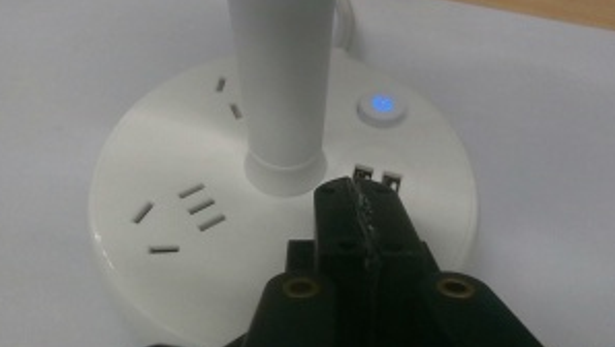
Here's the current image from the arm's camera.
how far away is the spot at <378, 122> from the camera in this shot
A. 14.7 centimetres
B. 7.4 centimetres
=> A
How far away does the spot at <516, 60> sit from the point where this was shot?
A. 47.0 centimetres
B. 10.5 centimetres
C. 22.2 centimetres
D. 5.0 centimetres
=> C
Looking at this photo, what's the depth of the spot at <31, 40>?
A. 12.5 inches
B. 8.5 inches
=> B
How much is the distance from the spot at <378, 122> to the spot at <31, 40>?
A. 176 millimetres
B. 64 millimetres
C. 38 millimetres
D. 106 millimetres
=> A
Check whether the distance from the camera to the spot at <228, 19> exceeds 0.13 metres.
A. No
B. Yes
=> B
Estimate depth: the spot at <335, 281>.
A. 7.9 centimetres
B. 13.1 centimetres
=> A
